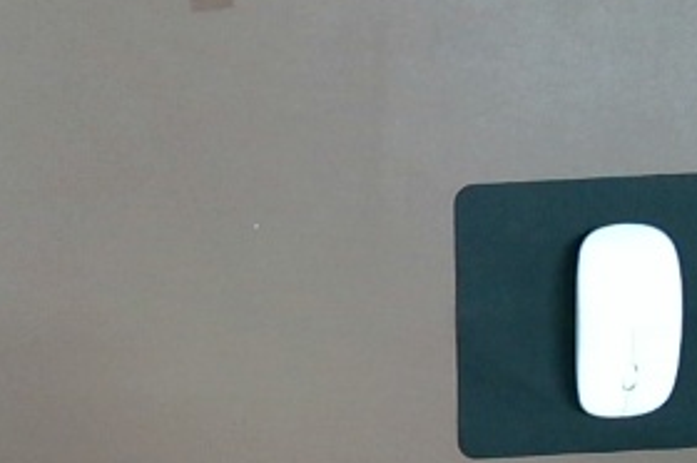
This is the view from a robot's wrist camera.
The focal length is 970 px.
Question: 4.2 cm of clearance, enough for the white mouse? Reply YES or NO.
Answer: NO

Question: Please estimate the real-world length of the white mouse, taking its longest visible dimension. Tell me briefly.
Answer: Around 11.3 cm long.

